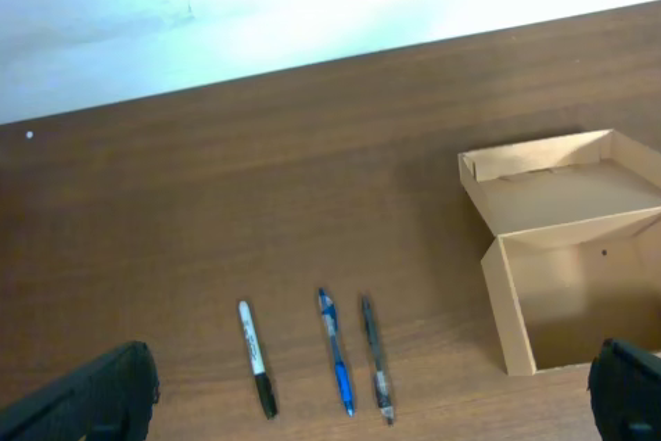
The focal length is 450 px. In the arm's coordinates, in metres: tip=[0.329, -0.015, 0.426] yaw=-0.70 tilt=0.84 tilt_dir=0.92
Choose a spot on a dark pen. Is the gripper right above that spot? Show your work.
Dark pen: pixel (381, 379)
Going straight down, the gripper lands at: (403, 383)
Error right in the image ~ -0.024 m
Error up in the image ~ 0.005 m
Image right, in the arm's axes = (cos(yaw), sin(yaw)) = (cos(-0.70), sin(-0.70)) = (0.765, -0.644)
Image up, in the arm's axes = (-sin(yaw), cos(yaw)) = (0.644, 0.765)
Move = error right * image right + error up * image up = -0.024 * (0.765, -0.644) + 0.005 * (0.644, 0.765) = (-0.015, 0.019) m
Target = tip + move = (0.329, -0.015) + (-0.015, 0.019) = (0.314, 0.004) m
Length of the move = sqrt((-0.015)**2 + 0.019**2) = 0.024 m
Lined up (within 0.02 m)? 0.024 >= 0.02, so no
